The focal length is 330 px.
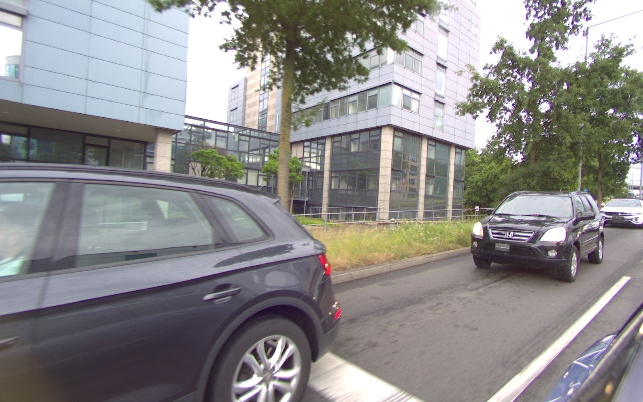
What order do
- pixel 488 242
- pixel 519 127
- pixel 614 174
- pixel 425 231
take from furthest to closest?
pixel 614 174 > pixel 519 127 > pixel 425 231 > pixel 488 242

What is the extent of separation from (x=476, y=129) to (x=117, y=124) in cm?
3301

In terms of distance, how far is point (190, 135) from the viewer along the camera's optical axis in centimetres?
3785

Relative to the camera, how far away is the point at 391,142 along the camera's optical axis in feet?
90.9

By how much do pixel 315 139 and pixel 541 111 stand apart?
2279 cm

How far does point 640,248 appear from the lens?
9717 mm

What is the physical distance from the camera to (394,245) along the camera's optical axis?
827 centimetres

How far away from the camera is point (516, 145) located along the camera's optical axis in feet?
53.0

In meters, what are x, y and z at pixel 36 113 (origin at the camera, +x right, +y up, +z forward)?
(-12.75, 3.67, 15.07)

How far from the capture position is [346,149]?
35957mm

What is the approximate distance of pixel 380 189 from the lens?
27.9 m

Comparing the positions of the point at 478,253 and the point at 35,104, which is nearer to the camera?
the point at 478,253

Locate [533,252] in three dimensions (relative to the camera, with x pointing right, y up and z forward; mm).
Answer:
(3925, -971, 6038)

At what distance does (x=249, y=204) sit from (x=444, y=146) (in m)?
33.9

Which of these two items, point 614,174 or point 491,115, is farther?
point 614,174

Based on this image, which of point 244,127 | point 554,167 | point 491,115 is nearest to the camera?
point 554,167

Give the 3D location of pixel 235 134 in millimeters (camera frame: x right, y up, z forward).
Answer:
(-8535, 6378, 34891)

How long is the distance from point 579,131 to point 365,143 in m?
19.1

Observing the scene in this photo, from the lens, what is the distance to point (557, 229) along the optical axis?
5997 mm

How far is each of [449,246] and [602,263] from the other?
128 inches

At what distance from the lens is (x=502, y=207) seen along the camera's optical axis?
25.1 ft

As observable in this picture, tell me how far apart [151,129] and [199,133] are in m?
20.5
